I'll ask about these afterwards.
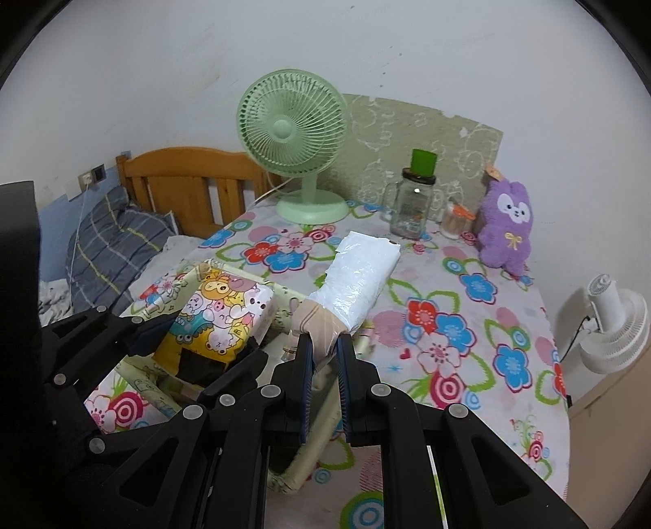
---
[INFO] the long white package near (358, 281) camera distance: 5.4 inches.
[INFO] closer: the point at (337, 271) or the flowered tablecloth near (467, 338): The point at (337, 271).
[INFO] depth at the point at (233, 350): 5.0 inches.
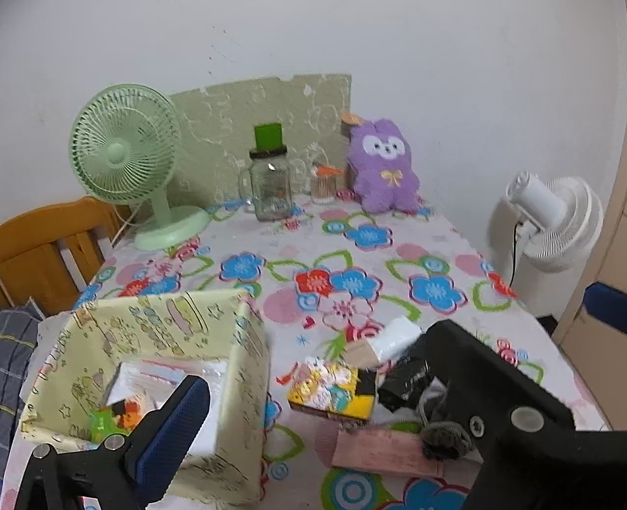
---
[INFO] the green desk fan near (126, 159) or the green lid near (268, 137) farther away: The green lid.
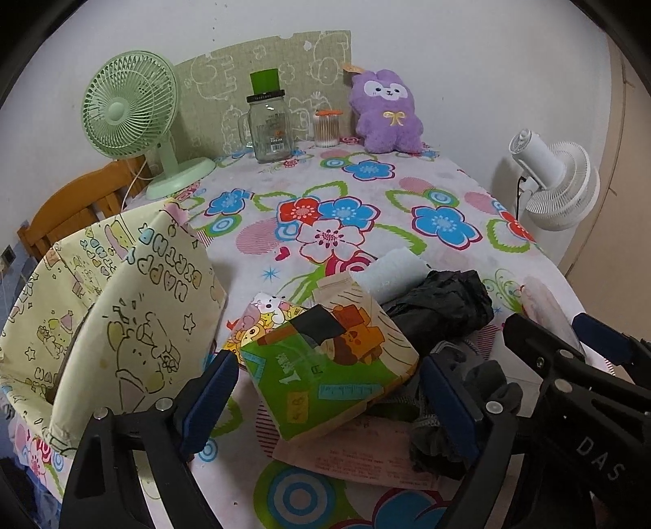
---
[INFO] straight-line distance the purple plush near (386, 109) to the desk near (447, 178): 7.4 inches.
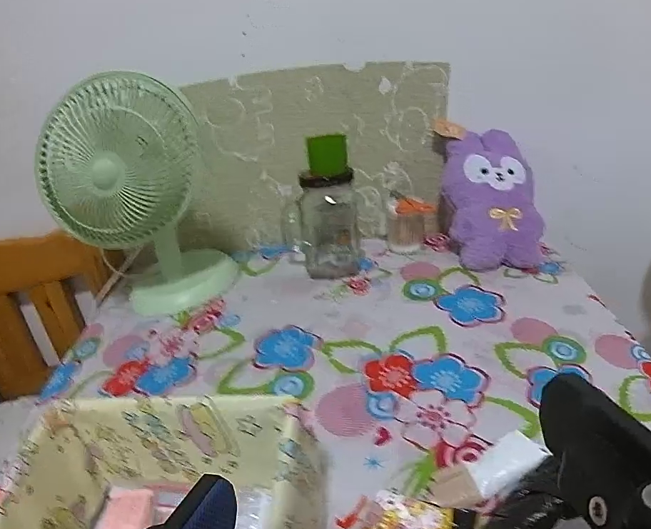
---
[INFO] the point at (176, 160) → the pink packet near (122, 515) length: 14.4 inches.
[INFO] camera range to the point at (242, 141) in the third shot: 20.5 inches.
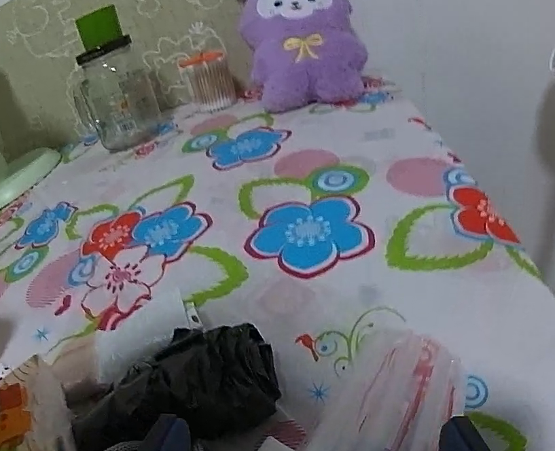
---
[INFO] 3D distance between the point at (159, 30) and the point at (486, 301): 22.8 inches.
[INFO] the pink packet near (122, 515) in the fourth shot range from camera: 9.6 inches.
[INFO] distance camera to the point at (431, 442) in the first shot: 2.5 inches.
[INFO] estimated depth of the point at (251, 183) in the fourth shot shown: 27.6 inches.
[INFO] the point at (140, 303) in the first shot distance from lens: 13.0 inches.
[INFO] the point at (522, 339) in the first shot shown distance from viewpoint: 12.3 inches.
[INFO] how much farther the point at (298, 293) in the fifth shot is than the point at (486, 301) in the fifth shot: 1.3 inches.
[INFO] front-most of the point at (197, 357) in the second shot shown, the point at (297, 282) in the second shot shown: The point at (197, 357) in the second shot shown.
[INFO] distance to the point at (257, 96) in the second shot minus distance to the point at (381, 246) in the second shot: 4.2 inches.
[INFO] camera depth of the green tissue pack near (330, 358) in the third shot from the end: 4.2 inches.
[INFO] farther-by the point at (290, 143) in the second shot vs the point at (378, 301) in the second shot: 11.3 inches.
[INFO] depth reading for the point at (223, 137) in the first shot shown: 26.3 inches.
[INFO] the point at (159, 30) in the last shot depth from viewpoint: 22.4 inches.
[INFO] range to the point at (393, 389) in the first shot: 3.1 inches.
